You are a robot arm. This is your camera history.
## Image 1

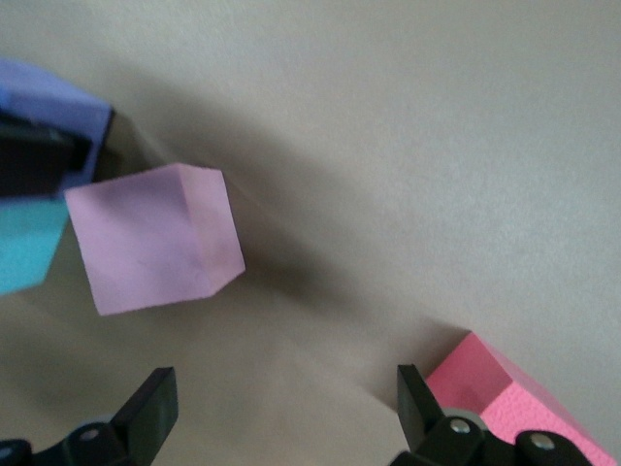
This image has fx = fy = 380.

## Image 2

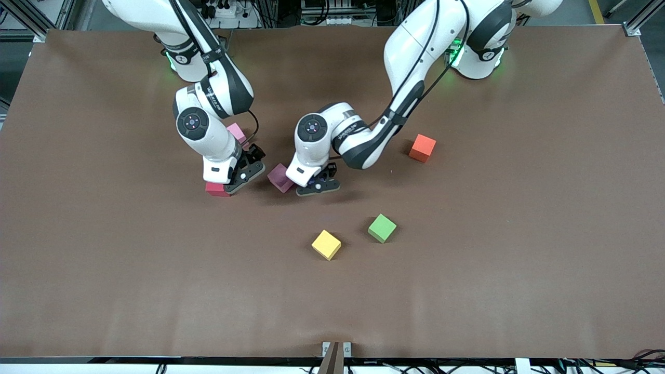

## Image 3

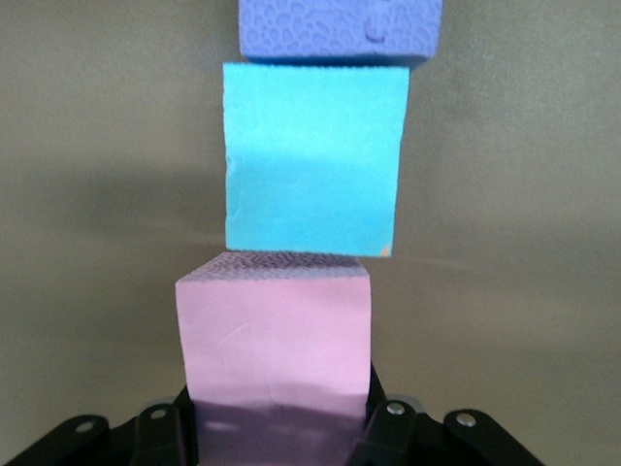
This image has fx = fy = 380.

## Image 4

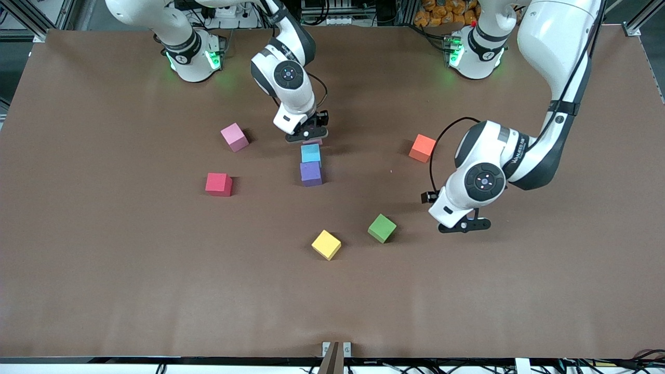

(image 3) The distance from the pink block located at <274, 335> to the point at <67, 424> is 6.2 centimetres.
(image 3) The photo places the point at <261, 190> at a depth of 11.2 centimetres.
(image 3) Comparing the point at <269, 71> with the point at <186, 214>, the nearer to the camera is the point at <269, 71>.
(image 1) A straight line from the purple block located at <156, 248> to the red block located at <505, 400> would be 16.8 centimetres long.
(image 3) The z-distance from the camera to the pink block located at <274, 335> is 10.8 centimetres.
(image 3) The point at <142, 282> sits 20.2 centimetres from the camera.
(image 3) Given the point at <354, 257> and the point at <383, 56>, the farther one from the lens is the point at <354, 257>.
